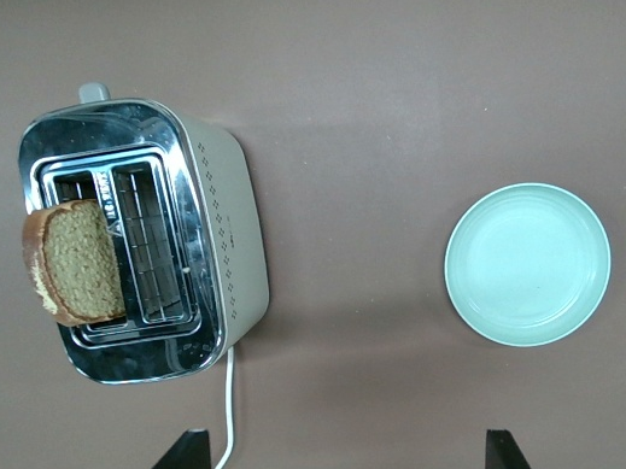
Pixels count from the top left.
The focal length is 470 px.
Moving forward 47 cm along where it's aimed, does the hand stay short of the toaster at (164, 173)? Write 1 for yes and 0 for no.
0
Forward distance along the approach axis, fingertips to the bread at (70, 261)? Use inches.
Around 8.8 in.
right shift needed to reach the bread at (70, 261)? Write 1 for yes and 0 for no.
0
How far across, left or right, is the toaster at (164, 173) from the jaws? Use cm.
Left by 17.3 cm.
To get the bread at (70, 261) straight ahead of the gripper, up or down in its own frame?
Up.
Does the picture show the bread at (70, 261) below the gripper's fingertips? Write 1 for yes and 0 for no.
0.
